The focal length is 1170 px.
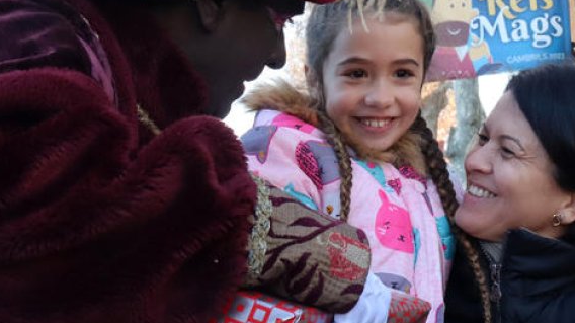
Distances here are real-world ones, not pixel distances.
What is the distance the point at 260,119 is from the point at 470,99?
13276mm

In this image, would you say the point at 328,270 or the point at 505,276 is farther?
the point at 505,276

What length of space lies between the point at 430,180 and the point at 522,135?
35 centimetres

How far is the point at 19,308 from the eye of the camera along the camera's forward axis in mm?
1423

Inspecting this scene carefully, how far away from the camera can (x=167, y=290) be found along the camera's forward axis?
1.49 metres

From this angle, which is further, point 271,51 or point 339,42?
point 339,42

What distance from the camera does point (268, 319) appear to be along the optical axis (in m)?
1.51

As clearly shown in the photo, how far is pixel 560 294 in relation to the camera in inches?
101

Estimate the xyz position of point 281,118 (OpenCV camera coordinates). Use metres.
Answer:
(-0.01, -0.10, 2.83)

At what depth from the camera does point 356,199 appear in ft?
8.88

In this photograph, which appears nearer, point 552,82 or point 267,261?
point 267,261

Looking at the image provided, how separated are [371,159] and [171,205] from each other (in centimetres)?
146

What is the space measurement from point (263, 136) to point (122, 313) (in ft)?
4.34

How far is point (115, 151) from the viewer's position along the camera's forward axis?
4.75ft

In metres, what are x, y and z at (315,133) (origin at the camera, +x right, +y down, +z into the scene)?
(0.07, -0.07, 2.84)

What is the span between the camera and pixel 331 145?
280 centimetres

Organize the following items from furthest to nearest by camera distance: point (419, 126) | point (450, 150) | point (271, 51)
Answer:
point (450, 150), point (419, 126), point (271, 51)

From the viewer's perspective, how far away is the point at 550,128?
261 centimetres

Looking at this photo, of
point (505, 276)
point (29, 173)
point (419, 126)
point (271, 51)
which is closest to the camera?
point (29, 173)

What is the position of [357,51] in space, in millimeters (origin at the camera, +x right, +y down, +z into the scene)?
(179, -281, 2964)

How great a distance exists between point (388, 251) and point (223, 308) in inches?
45.6

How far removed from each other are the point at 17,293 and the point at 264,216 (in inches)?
13.3

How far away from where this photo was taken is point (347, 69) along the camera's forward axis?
298 cm
